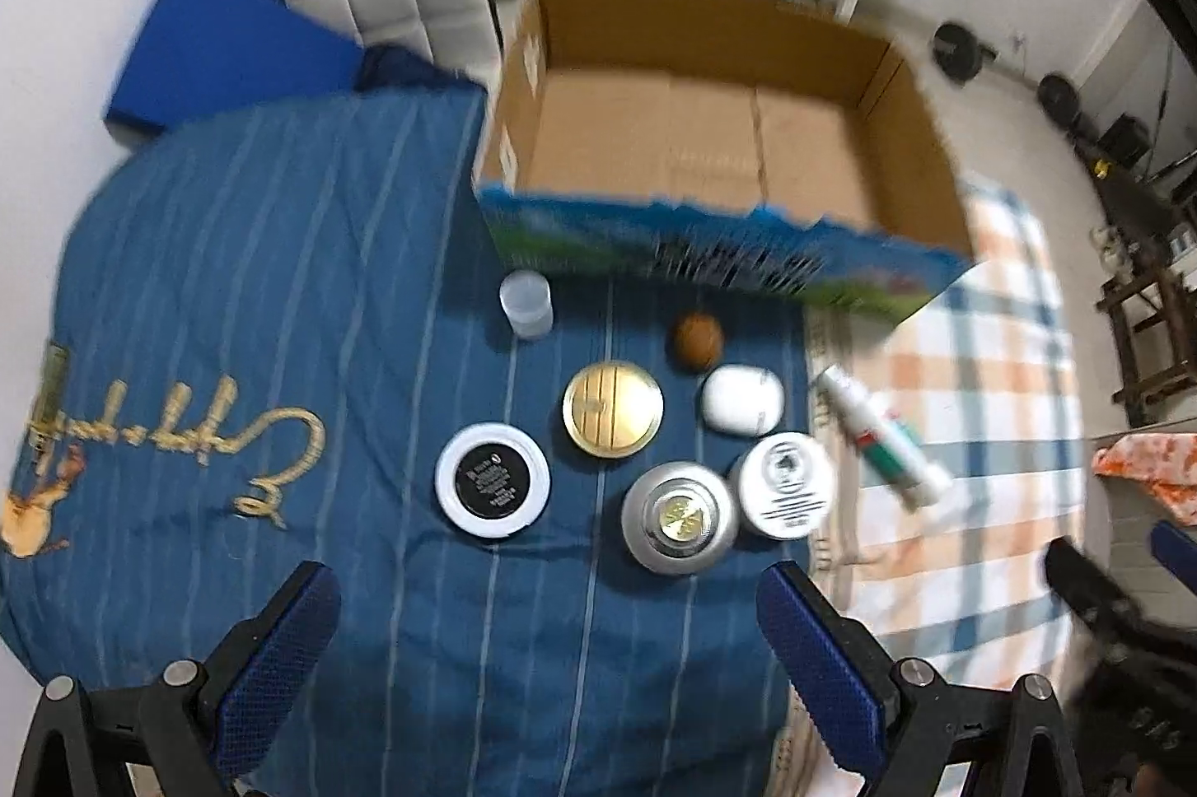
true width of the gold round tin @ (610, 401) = 0.06 m
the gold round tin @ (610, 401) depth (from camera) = 0.31 m
